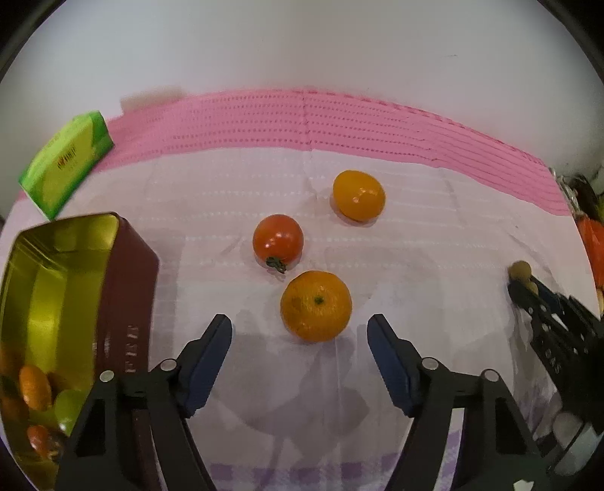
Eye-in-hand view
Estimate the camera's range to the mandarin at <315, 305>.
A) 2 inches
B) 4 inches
B) 4 inches
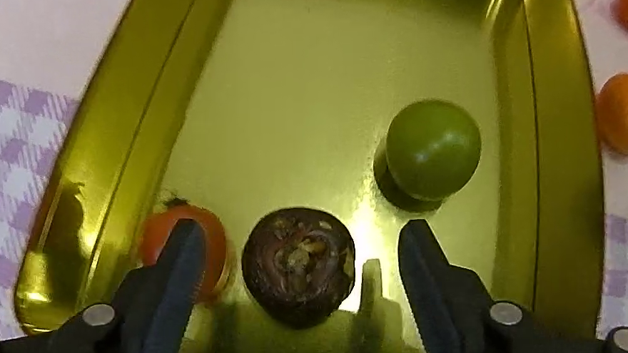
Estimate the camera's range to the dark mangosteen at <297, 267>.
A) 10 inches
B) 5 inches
B) 5 inches
